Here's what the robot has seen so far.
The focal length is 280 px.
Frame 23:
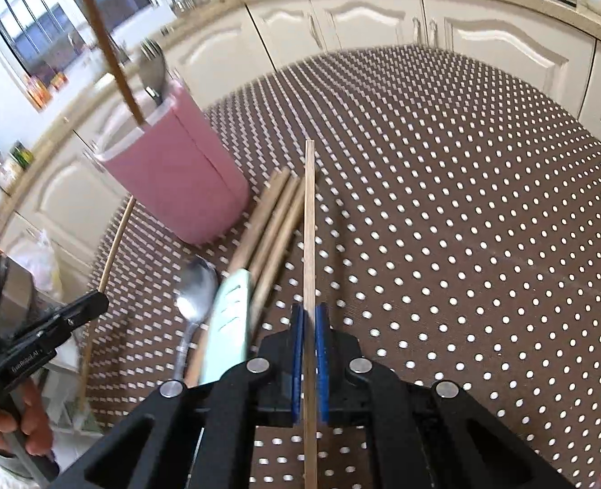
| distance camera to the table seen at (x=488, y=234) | 0.147 metres |
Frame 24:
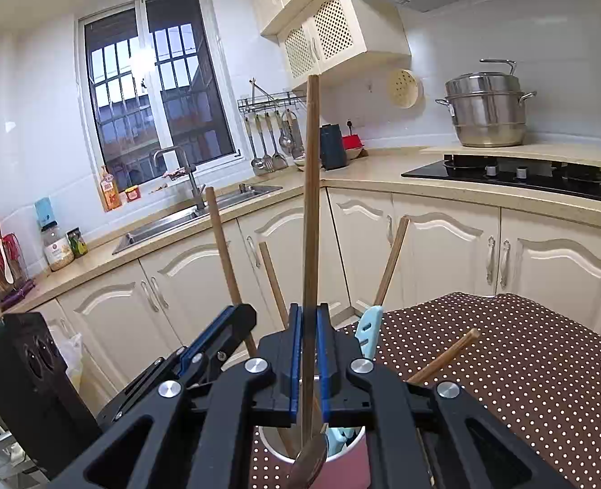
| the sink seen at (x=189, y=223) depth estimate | 1.038 metres |
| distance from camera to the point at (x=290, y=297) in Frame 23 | 0.173 metres |
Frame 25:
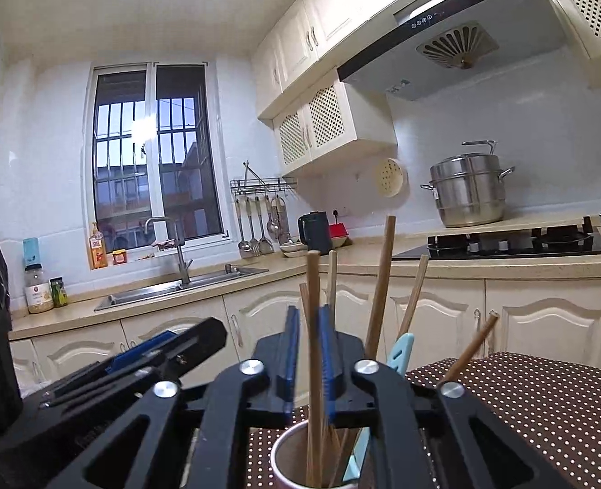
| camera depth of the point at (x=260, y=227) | 1.754 metres |
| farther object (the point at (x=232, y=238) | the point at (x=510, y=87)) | the point at (x=232, y=238) |
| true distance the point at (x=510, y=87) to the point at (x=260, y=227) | 1.592 metres |
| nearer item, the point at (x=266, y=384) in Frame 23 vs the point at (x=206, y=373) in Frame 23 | the point at (x=266, y=384) in Frame 23 |
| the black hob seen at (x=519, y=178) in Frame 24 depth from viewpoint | 0.550 metres |
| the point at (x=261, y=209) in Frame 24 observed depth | 1.116 metres |
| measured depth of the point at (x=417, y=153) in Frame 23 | 0.197 metres |
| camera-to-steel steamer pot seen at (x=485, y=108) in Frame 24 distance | 0.633 metres |
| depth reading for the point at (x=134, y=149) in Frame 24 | 1.357 metres |
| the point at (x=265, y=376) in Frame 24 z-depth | 0.076 metres |
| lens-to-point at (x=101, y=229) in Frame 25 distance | 1.327 metres |
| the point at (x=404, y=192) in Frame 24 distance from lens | 0.828 metres |
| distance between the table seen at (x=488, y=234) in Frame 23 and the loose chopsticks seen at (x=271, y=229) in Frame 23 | 0.147 metres |
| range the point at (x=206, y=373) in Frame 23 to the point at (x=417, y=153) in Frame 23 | 0.218 metres |
